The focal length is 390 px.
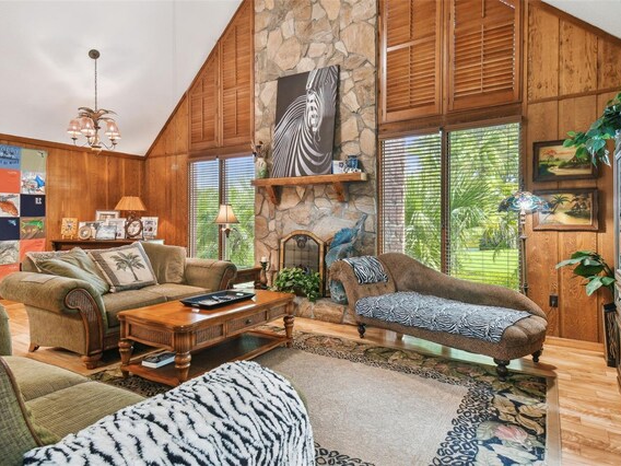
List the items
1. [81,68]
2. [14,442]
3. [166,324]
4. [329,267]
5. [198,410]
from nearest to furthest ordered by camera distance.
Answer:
[14,442] < [198,410] < [166,324] < [329,267] < [81,68]

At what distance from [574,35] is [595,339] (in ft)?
9.31

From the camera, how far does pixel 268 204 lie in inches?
225

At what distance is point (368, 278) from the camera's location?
384cm

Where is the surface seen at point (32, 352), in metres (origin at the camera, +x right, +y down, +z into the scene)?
(-2.39, 1.03, 3.37)

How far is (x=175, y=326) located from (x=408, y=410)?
154 centimetres

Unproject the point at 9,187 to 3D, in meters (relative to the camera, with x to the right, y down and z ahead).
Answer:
(-4.27, -0.64, 5.56)

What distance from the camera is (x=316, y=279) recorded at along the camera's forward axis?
4851 mm

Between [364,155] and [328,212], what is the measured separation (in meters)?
0.86

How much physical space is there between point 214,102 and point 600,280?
18.8 ft

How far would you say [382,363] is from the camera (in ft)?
10.3

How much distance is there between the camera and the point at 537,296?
12.6ft

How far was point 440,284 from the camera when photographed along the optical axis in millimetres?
3784

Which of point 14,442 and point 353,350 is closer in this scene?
point 14,442

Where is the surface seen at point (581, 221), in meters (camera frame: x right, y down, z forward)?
(2.50, -0.11, 3.58)

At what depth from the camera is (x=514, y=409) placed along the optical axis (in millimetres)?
2376

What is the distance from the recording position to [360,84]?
16.1 feet

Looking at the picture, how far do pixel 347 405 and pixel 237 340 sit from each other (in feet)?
4.52

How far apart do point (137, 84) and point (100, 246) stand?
8.41 ft

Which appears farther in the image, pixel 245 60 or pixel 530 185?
pixel 245 60

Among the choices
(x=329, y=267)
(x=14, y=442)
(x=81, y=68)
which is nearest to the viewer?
(x=14, y=442)

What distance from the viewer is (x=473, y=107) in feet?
13.7

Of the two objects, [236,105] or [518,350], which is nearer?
[518,350]
